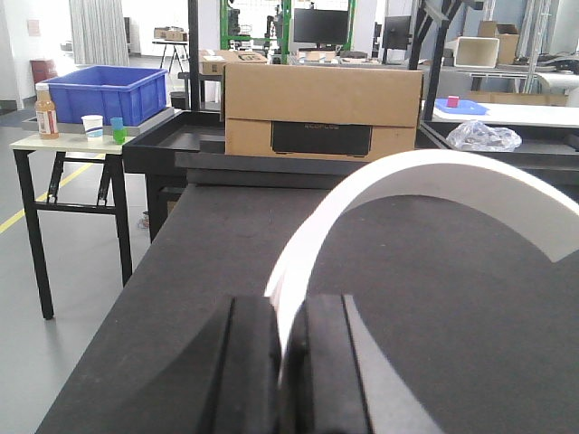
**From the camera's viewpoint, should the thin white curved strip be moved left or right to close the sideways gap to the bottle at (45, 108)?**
left

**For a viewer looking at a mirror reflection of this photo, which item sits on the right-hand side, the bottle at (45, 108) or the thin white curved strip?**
the bottle

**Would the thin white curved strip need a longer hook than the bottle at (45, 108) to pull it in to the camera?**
no

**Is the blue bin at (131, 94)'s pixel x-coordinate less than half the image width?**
yes

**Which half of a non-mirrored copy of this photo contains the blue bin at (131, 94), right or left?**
left

